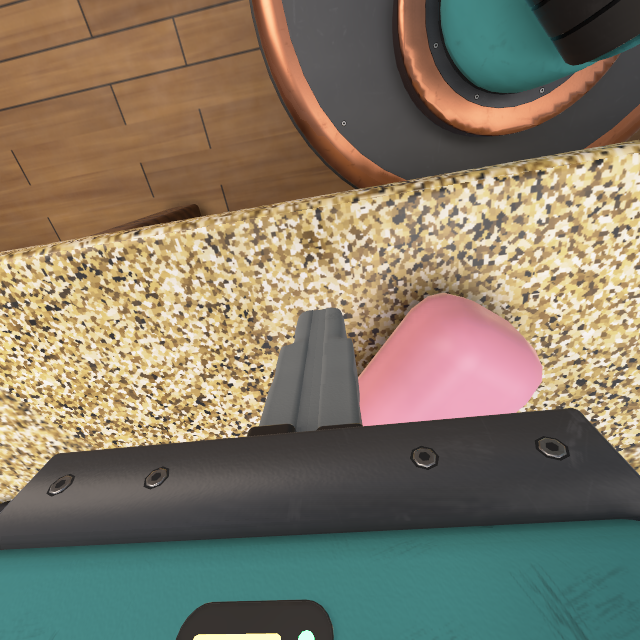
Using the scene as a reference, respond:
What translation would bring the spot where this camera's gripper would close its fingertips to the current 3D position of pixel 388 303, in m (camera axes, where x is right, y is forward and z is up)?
(0.053, 0.100, 0.017)

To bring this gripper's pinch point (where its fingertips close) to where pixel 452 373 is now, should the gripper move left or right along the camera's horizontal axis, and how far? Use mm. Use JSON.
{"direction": "right", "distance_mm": 76}

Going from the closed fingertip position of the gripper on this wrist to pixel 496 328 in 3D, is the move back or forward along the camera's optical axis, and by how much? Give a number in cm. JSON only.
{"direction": "forward", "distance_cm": 4.0}

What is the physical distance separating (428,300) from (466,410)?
0.245 feet

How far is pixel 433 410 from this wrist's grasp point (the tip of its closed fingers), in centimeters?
9.8

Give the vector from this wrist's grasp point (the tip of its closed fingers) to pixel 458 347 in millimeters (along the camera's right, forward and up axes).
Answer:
(78, 31, -12)

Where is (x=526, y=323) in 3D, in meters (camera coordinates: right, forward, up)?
(0.165, 0.255, -0.003)

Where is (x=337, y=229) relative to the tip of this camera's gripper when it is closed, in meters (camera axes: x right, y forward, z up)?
(0.011, 0.075, 0.068)

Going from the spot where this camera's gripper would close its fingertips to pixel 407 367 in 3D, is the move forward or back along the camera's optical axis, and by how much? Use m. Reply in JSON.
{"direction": "forward", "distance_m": 0.050}

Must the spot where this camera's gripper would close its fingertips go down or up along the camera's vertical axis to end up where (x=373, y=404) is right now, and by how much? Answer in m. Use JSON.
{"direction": "down", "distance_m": 0.055}

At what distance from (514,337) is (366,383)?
10.2 cm

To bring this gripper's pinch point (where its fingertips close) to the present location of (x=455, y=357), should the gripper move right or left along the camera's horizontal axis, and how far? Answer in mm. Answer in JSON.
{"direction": "right", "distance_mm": 77}

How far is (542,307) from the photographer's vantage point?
0.248 meters

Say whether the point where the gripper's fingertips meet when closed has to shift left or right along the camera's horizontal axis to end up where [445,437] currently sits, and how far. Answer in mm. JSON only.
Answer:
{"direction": "right", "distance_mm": 21}

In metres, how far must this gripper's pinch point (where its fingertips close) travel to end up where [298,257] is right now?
0.102

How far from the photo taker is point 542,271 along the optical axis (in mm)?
235

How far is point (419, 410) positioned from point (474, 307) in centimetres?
7.5

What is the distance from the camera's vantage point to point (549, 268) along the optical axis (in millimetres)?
233

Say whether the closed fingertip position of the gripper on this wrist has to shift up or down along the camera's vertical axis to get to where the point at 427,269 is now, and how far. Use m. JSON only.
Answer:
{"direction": "up", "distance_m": 0.041}

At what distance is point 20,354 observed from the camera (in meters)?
0.295
